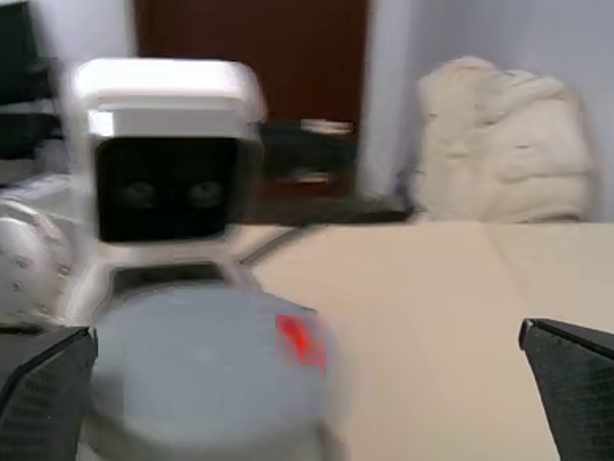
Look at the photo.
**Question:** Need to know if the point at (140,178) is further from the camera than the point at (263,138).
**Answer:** No

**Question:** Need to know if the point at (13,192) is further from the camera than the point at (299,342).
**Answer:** Yes

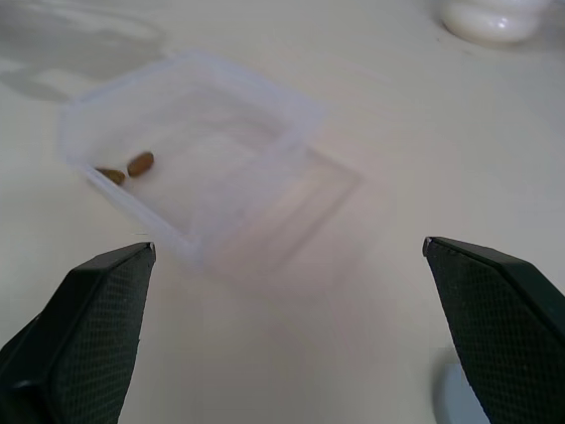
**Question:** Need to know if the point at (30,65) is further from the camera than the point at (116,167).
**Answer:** Yes

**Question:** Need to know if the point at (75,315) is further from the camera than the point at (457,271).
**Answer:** No

